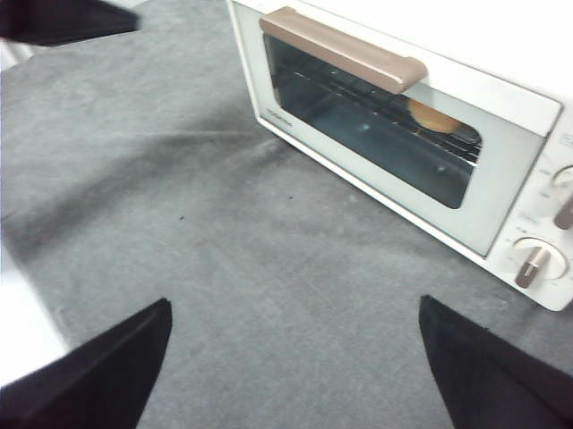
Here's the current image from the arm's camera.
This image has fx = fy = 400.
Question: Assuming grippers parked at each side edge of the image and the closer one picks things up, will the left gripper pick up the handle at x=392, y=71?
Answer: No

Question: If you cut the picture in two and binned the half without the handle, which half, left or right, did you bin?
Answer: Left

